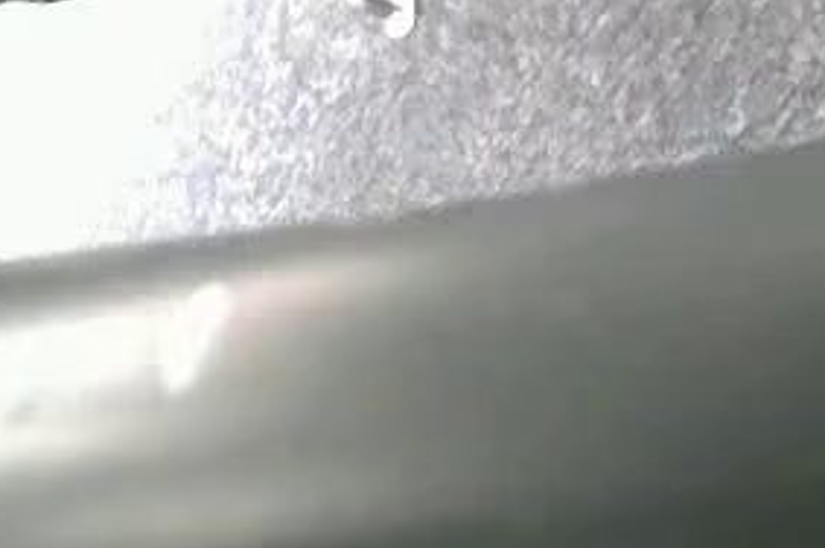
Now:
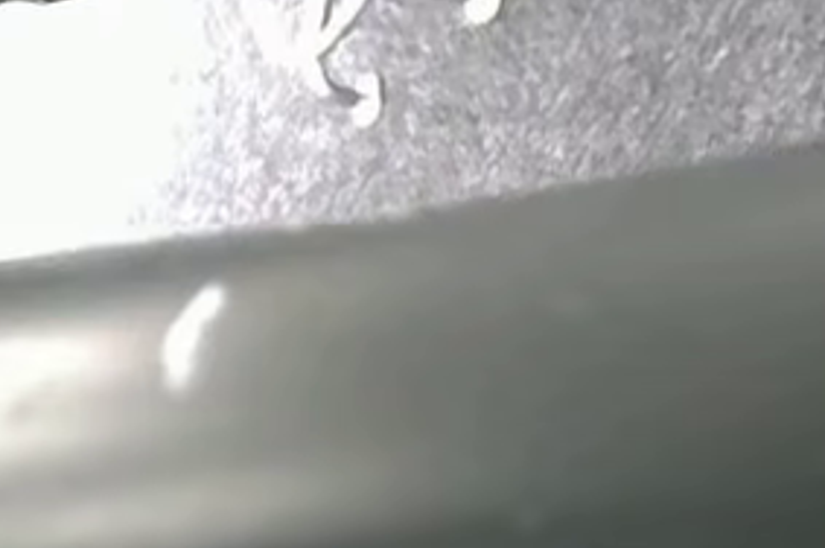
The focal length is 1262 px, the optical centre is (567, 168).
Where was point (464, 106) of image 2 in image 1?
[501, 25]
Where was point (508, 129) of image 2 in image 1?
[545, 51]
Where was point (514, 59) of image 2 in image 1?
out of view
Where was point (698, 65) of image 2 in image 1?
out of view
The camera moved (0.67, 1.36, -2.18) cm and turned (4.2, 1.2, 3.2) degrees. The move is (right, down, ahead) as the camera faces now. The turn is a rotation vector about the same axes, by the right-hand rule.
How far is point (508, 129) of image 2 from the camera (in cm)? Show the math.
Same point in image 1: (545, 51)
Lens distortion: small
Corrected for the turn = (545, 51) rotated by (-4.2, -1.2, -3.2) degrees = (515, 146)
Parallax in y = 146 - 129 = 17 px
Pixels from centre = 146 - 168 = -22 px
Depth = (focal length × move down - pixels from centre × move ahead) / parallax = (1262 × 1.36 - (-22) × (-2.18)) / 17 = (1716.32 - 47.96) / 17 = 1668.36 / 17 = 98.1 cm
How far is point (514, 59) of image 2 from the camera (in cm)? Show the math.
Same point in image 1: out of view, so can't triangulate
Depth by eye ≈ 97.6 cm
